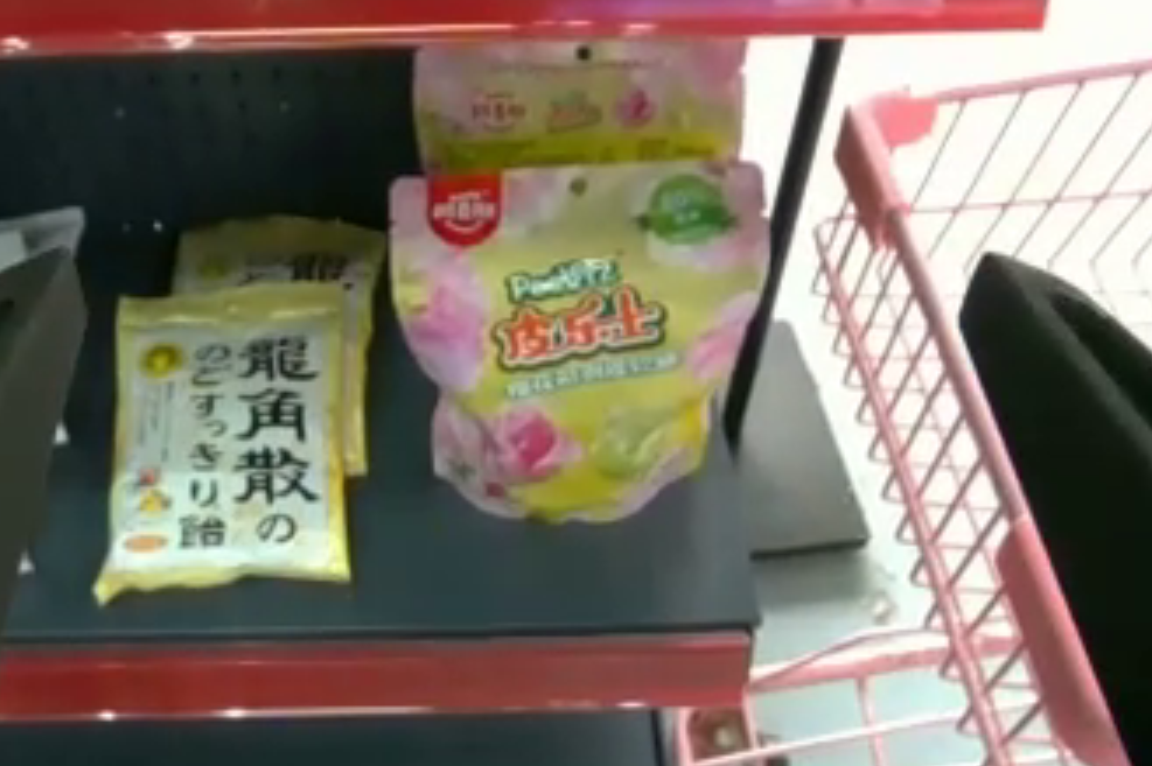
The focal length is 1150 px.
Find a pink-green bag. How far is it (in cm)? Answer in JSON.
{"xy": [583, 313], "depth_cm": 53.0}
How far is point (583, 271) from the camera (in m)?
0.522
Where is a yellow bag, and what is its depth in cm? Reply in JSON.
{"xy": [232, 442], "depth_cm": 62.6}
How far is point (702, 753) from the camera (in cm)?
93.7
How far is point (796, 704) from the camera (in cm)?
108.7
